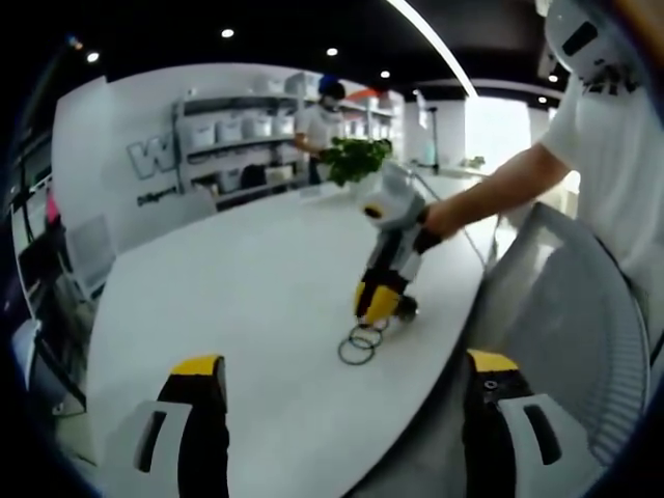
Checking: how far is the spot at (422, 387) from my camera right now?
(A) 0.11 metres
(B) 0.20 metres
(B)

Depth of the spot at (380, 88) from the viewer?
(A) 1.93 metres
(B) 3.58 metres
(C) 6.65 metres
(D) 1.04 metres
(B)

Let me know the depth of the spot at (202, 269).
(A) 0.25 metres
(B) 0.13 metres
(C) 0.48 metres
(D) 0.07 metres
(C)

Looking at this photo, what's the depth of the spot at (478, 369)?
(A) 0.08 metres
(B) 0.05 metres
(A)

The spot at (175, 206) is it farther from camera than the spot at (391, 254)?
(A) Yes
(B) No
(A)

What is the distance between the camera and the spot at (169, 127)?
(A) 0.36 metres
(B) 0.76 metres
(C) 1.61 metres
(C)

Checking: how far is the spot at (169, 127) from the spot at (478, 369)?
(A) 4.77 metres
(B) 1.78 metres
(C) 2.91 metres
(D) 7.81 metres
(C)

